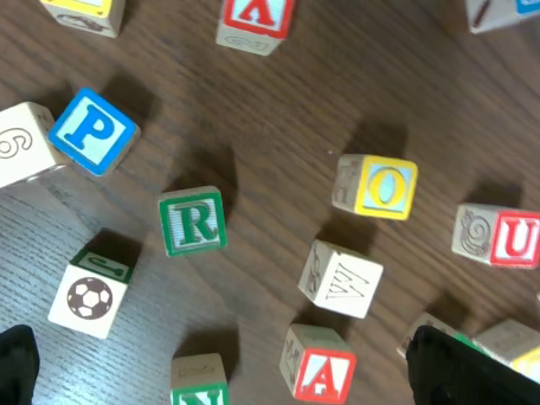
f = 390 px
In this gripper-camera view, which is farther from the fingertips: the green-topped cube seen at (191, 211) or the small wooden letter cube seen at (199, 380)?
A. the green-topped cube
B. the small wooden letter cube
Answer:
B.
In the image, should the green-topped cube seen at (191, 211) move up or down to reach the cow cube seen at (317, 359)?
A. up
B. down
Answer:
B.
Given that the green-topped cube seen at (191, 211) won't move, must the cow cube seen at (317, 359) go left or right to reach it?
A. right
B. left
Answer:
B.
